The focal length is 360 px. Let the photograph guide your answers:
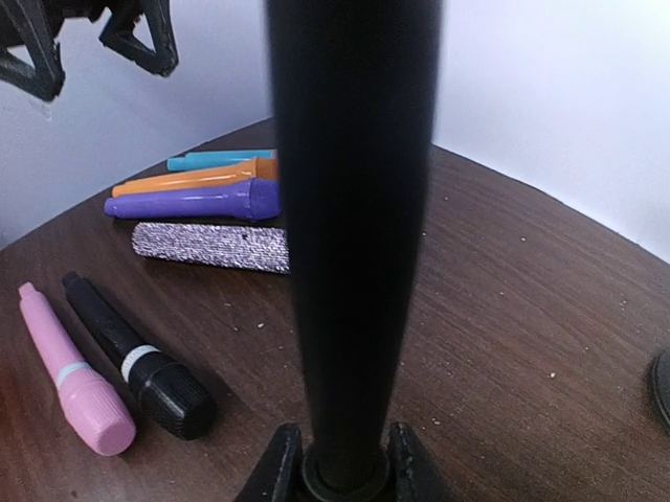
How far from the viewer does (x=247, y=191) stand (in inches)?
14.25

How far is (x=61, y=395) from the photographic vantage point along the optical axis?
0.611ft

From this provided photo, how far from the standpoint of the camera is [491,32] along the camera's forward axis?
42.4 cm

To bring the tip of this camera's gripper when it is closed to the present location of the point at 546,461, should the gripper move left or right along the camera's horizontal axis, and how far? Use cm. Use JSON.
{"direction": "right", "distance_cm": 14.8}

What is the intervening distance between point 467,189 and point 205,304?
355mm

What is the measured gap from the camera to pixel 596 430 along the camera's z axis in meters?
0.206

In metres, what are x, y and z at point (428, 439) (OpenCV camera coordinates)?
(0.061, 0.132, 0.216)

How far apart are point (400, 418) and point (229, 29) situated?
2.097 ft

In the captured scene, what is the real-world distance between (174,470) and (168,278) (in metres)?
0.190

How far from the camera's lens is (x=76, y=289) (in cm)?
27.2

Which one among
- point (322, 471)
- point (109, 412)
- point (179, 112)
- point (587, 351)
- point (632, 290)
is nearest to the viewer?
point (322, 471)

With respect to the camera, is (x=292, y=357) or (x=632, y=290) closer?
(x=292, y=357)

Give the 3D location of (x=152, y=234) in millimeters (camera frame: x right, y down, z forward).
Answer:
(-189, -14, 323)

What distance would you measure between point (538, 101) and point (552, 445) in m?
0.443

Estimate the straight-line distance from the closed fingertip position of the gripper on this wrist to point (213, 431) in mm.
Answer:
171

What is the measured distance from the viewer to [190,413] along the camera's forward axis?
19.3cm

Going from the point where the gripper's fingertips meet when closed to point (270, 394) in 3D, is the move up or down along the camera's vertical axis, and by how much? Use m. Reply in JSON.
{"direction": "down", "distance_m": 0.053}

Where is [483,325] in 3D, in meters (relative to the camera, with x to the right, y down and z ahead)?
(0.126, 0.068, 0.291)

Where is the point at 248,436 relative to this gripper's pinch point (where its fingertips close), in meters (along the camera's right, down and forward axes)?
(-0.065, 0.075, 0.125)

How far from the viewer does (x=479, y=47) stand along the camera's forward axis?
1.472 feet

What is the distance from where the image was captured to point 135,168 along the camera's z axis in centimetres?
53.5

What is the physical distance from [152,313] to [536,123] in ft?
1.797

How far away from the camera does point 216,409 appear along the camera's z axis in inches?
8.37

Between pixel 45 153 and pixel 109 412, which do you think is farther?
pixel 45 153

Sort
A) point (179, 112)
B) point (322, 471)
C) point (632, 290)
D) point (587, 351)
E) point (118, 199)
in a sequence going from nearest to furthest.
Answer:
point (322, 471) → point (587, 351) → point (632, 290) → point (118, 199) → point (179, 112)

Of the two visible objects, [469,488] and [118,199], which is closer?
[469,488]

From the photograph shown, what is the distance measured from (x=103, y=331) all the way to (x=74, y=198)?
37.0cm
